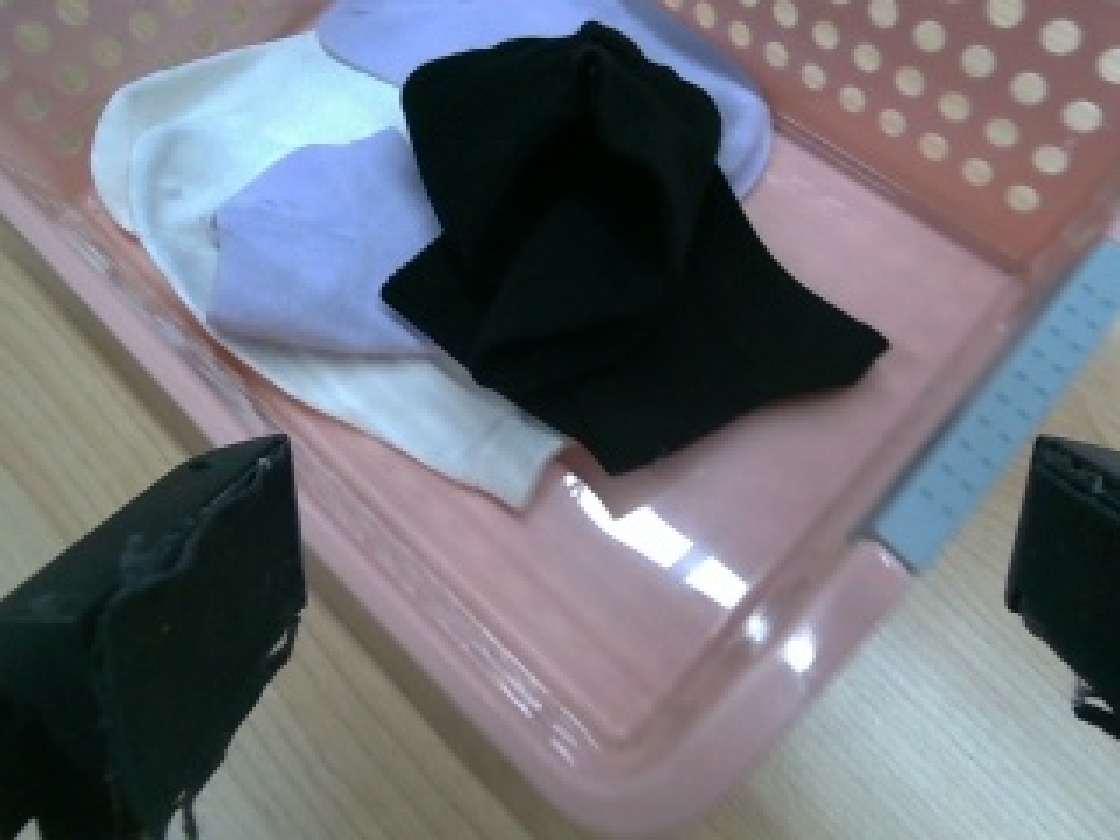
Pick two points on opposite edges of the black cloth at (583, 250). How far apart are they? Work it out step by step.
Real size ≈ 13.3 cm
Edges: (447, 62), (712, 427)
Size in pixels = √((712 - 447)² + (427 - 62)²) = 451 px
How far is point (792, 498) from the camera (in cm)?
21.4
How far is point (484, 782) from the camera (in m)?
0.194
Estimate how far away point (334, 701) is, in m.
0.205
